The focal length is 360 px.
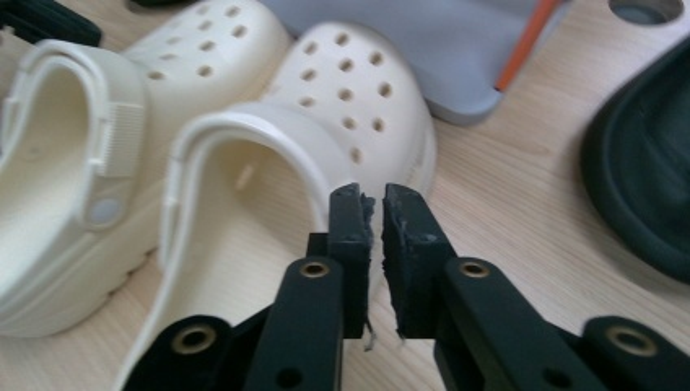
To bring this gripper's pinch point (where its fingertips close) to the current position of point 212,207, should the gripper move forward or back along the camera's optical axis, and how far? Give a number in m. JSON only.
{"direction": "forward", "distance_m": 0.063}

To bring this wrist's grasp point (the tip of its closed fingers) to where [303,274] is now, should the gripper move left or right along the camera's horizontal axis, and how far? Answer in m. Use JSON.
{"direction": "left", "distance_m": 0.017}

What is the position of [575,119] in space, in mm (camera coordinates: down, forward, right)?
(-50, 235, 154)

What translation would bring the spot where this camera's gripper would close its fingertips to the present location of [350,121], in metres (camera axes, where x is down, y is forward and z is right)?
(-0.043, 0.062, -0.006)

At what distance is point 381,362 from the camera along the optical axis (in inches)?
7.30

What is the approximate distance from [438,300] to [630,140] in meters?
0.196

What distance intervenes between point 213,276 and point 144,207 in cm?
5.7

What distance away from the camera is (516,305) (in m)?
0.062

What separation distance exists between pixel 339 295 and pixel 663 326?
0.202m

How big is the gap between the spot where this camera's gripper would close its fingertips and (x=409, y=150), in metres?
0.080

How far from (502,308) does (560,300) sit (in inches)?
6.26

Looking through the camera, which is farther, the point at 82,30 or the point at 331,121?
the point at 82,30

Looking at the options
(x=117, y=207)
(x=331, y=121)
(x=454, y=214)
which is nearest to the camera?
(x=331, y=121)

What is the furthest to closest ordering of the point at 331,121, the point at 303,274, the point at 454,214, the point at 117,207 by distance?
the point at 454,214 → the point at 117,207 → the point at 331,121 → the point at 303,274

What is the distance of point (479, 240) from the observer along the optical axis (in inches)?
8.16

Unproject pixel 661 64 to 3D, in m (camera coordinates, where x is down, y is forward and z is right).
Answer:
(-0.081, 0.217, 0.196)

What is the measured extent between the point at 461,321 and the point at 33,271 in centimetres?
21.1

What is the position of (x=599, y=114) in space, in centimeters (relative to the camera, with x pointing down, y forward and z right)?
(-4.9, 21.4, 15.6)

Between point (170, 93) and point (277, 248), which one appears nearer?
point (170, 93)

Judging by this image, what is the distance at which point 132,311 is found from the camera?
8.44 inches

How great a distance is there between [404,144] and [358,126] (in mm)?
26

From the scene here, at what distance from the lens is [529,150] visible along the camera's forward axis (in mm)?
229

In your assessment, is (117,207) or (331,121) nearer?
(331,121)

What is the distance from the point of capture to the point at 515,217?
0.210m

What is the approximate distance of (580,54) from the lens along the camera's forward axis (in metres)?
0.258

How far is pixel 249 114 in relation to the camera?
0.426 feet

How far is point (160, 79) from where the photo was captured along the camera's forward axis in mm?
194
